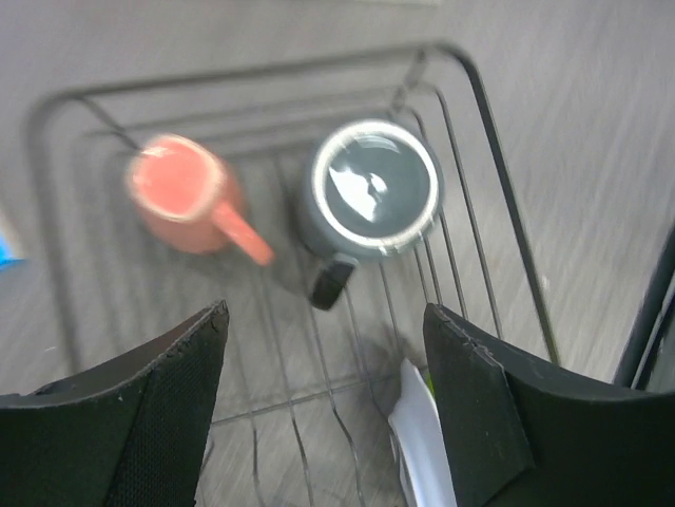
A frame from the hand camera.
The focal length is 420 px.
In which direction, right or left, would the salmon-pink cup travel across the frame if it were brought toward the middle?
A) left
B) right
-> B) right
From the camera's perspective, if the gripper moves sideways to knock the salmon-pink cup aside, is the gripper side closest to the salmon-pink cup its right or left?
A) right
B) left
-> B) left
